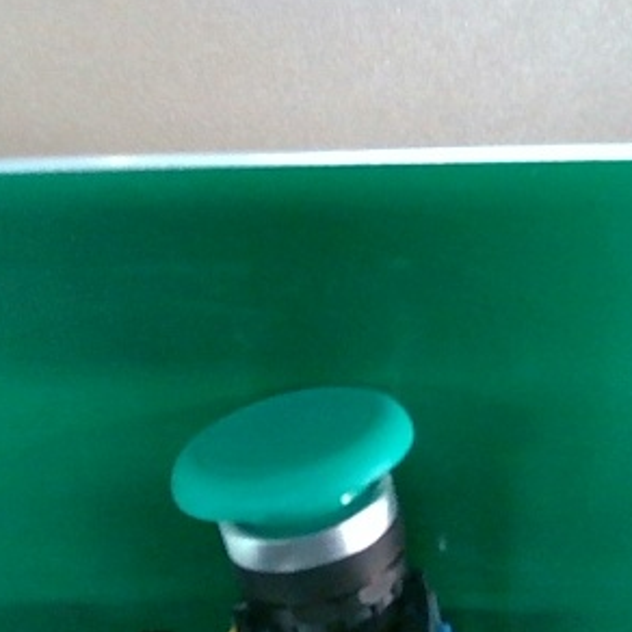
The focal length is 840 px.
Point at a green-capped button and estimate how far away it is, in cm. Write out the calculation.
Position in the image: (288, 464)
Opposite edges: (171, 487), (411, 439)
Apparent size = sqrt((411 - 171)^2 + (487 - 439)^2) = 245 px
Real size: about 3.8 cm
Distance from the camera = focal length * real size / apparent size = 840 * 3.8 / 245 = 13.0 cm
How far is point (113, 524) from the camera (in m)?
0.158
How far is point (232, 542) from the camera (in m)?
0.127
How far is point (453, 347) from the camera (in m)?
0.146
